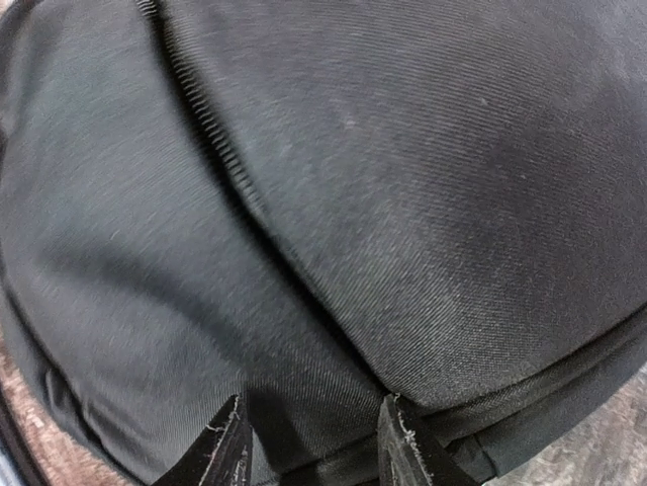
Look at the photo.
what is distance of point (74, 67) to the camera
About 0.106 m.
Give the depth of point (343, 271) relative to the camera.
It's 0.096 m away.
Depth to point (328, 289), please.
0.097 m or so.
Which is the closer of the two, point (74, 451) or point (180, 366)?
It looks like point (180, 366) is nearer.
Estimate the distance from the camera to point (329, 295).
Roughly 0.098 m from the viewpoint.
